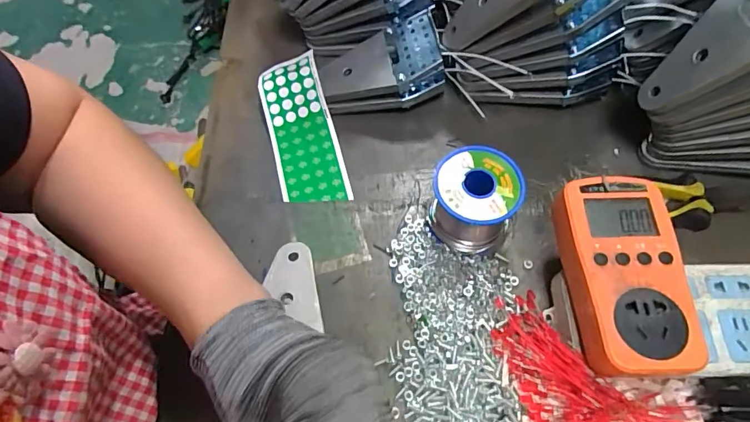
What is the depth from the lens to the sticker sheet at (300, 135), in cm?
41.5
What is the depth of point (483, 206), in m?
0.322
